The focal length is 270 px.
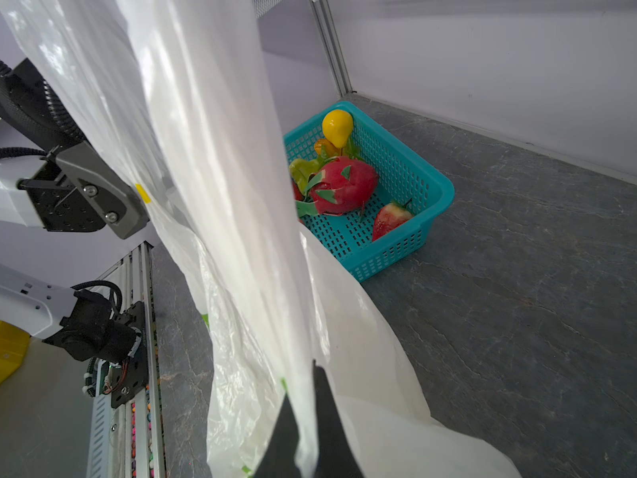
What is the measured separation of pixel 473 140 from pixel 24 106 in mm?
600

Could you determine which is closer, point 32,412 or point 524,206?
point 524,206

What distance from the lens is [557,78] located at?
377 mm

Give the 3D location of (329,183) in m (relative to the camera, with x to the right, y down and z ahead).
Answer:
(0.018, -0.086, 0.442)

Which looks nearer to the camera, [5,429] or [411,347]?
[411,347]

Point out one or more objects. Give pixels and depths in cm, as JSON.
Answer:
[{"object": "strawberry", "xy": [389, 218], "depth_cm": 40.4}, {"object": "pink dragon fruit", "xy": [342, 186], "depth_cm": 43.8}, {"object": "yellow fruit", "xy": [338, 126], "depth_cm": 49.9}]

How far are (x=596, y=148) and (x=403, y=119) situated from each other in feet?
1.065

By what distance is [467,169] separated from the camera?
1.525 feet

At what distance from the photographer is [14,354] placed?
2.081 feet

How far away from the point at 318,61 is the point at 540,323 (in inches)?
29.29

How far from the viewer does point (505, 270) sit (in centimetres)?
35.5

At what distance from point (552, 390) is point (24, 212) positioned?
1.793ft

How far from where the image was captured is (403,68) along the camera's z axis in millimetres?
592

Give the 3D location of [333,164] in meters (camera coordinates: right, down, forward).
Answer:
(0.024, -0.118, 0.451)

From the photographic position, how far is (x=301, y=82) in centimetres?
74.5

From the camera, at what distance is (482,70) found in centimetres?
45.4

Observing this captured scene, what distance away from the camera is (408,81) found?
0.602 m

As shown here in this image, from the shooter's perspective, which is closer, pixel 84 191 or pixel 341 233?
pixel 84 191
